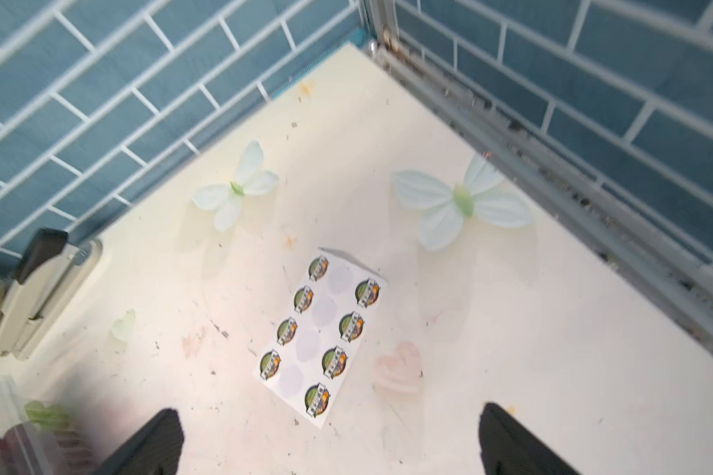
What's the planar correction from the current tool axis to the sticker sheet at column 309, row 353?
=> left by 1.1 cm and down by 10.5 cm
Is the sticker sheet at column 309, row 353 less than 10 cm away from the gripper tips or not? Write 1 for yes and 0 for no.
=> 0
